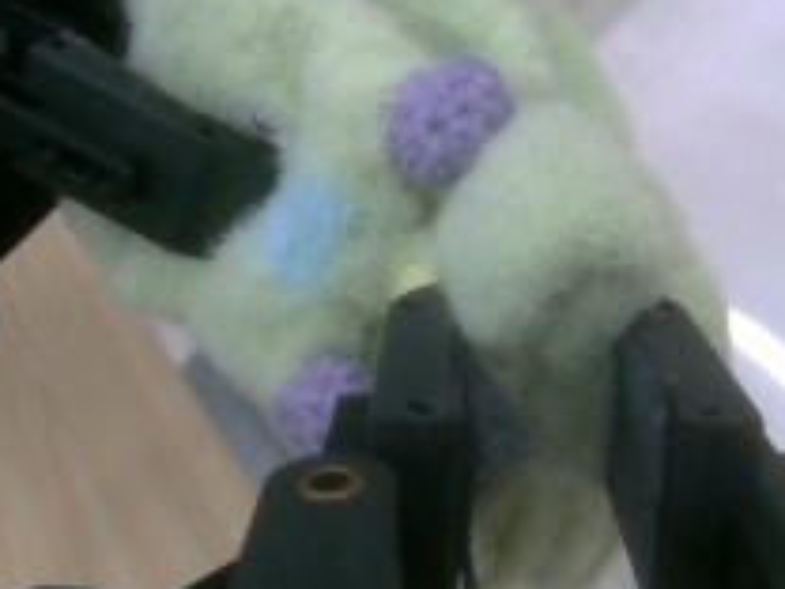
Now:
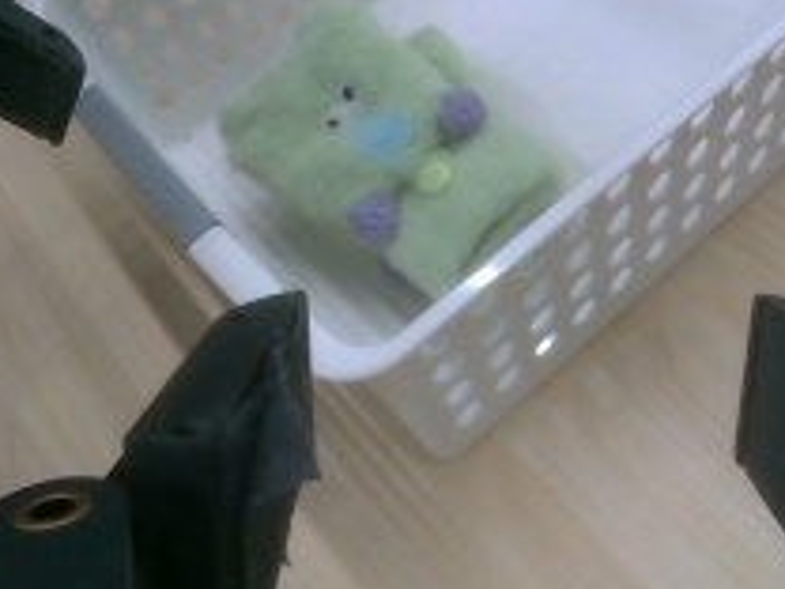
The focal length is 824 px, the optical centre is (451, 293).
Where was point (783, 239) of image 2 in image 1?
out of view
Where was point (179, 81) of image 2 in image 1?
hidden
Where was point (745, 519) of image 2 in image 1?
out of view
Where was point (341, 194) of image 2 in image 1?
hidden
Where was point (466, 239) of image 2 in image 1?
hidden
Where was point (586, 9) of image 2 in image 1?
out of view
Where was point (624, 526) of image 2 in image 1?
out of view
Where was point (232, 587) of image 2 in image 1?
on the gripper
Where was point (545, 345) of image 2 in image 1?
out of view
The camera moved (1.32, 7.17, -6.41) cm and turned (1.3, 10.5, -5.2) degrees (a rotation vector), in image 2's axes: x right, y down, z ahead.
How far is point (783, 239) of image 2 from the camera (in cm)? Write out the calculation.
In image 1: out of view, so can't triangulate
Depth ≈ 26.2 cm
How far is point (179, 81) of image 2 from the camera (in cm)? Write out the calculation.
In image 1: hidden, so can't triangulate
Depth ≈ 33.0 cm
